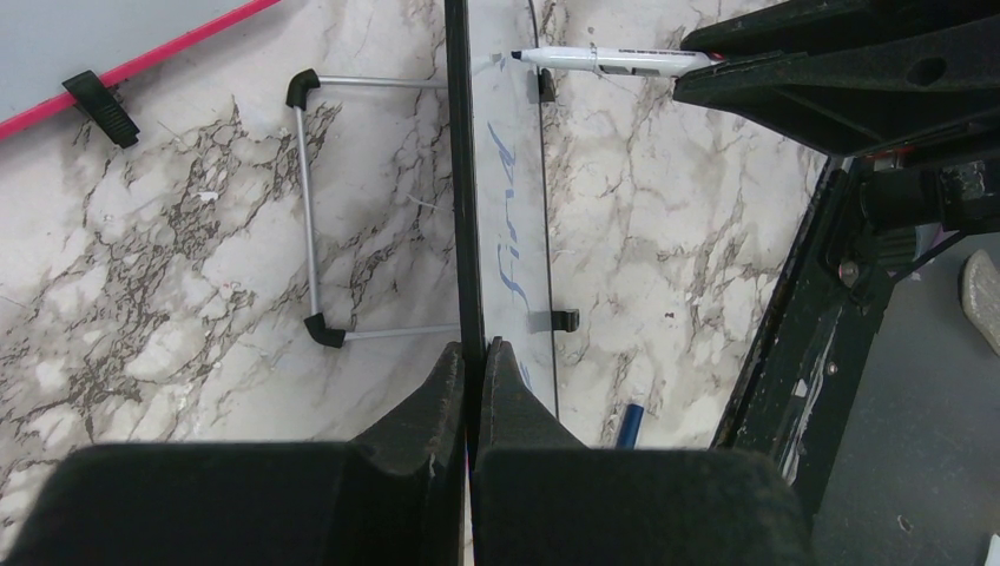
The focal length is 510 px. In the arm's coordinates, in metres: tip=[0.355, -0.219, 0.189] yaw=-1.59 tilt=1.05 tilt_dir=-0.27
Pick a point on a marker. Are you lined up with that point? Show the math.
Marker: pixel (612, 61)
Going straight down, the gripper lands at: (376, 352)
Error right in the image ≈ 0.060 m
Error up in the image ≈ 0.113 m
Image right, in the arm's axes = (cos(yaw), sin(yaw)) = (cos(-1.59), sin(-1.59)) = (-0.019, -1.000)
Image up, in the arm's axes = (-sin(yaw), cos(yaw)) = (1.000, -0.019)
Move = error right × image right + error up × image up = 0.060 × (-0.019, -1.000) + 0.113 × (1.000, -0.019) = (0.112, -0.062) m
Target = tip + move = (0.355, -0.219) + (0.112, -0.062) = (0.467, -0.281) m
Distance to move = √(0.112² + (-0.062)²) = 0.128 m
Lined up (within 0.02 m)? 0.128 ≥ 0.02, so no
